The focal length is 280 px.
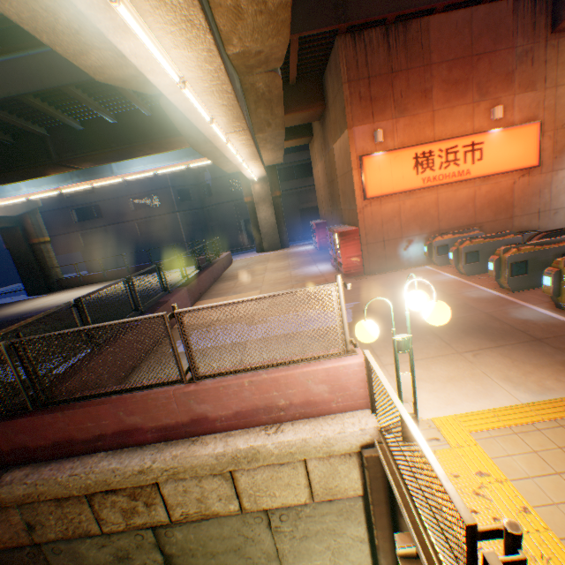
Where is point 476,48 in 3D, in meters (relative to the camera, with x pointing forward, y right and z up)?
(10.11, 6.93, 8.39)

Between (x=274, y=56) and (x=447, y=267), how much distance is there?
9265 mm

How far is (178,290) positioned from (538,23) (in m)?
16.4

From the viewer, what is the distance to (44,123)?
13141mm

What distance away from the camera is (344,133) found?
11.2 metres

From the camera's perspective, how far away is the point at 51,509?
15.3 ft

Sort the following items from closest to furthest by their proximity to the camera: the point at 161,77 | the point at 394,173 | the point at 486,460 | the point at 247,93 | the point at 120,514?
1. the point at 486,460
2. the point at 120,514
3. the point at 161,77
4. the point at 247,93
5. the point at 394,173

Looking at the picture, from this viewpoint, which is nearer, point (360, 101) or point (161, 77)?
point (161, 77)

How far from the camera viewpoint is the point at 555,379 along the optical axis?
14.5ft

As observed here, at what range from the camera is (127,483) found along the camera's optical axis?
434 cm

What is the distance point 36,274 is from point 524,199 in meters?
35.2

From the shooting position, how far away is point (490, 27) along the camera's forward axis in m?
9.96

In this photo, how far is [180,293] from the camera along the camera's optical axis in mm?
11336

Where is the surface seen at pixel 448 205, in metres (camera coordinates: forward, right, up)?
(11.43, 6.73, 3.13)

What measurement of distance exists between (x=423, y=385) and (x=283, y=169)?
111 feet

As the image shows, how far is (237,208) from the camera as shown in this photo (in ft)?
116

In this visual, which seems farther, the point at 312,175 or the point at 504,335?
the point at 312,175

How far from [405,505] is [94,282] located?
3017 centimetres

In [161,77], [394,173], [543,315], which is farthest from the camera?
[394,173]

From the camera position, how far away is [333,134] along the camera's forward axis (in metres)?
13.1

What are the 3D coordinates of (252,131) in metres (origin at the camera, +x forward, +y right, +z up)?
(12.22, -1.28, 6.55)

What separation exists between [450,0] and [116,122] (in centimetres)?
1464

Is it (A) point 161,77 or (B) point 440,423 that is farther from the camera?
(A) point 161,77
